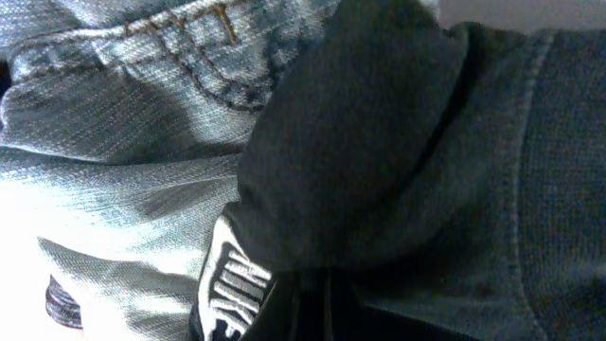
When the surface at [47, 141] and the surface at [109, 321] are compared by camera distance, the farther is the surface at [109, 321].
Between the surface at [109, 321] and the surface at [47, 141], the distance is 2.9 in.
In camera coordinates, the surface at [78, 213] has a depth of 4.1 in.
The z-distance from the camera to the surface at [22, 155] is 4.0 in.
